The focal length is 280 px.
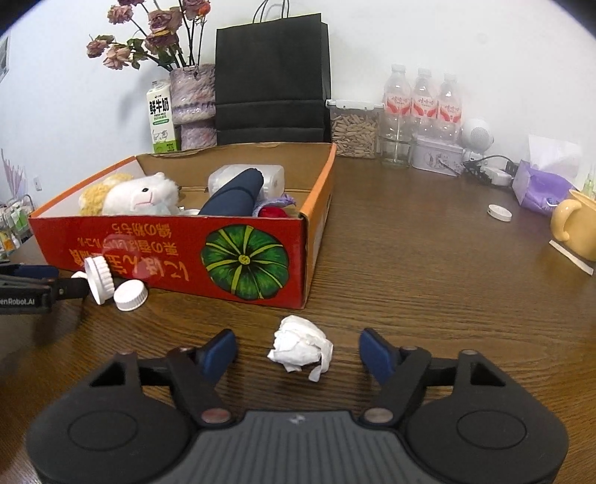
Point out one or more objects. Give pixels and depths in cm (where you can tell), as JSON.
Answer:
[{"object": "small white disc", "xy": [499, 213], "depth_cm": 32.1}, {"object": "caps", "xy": [109, 284], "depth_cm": 18.7}, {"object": "yellow mug", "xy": [576, 227]}, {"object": "purple tissue pack", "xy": [540, 186]}, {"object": "crumpled tissue", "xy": [301, 346], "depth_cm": 14.2}]

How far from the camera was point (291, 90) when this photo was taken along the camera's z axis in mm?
492

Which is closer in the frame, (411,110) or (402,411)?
(402,411)

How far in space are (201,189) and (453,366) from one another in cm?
40.9

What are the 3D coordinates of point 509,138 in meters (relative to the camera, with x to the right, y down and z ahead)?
(0.540, -0.334, 0.496)

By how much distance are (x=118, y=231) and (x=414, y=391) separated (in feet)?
0.698

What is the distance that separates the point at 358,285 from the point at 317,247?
0.044 meters

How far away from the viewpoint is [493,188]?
1.441 feet

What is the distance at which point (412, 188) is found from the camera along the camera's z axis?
40.5 centimetres

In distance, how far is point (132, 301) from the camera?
0.190 metres

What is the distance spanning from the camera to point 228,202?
0.213 m

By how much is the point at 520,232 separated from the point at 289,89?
0.501 m

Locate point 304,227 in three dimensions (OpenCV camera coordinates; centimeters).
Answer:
(0.3, -2.3, 15.5)

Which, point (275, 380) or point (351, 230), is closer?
point (275, 380)

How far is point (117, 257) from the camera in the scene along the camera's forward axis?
19.7cm

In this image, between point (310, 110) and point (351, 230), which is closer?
point (351, 230)

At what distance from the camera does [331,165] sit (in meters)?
0.242

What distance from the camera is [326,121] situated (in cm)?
52.3
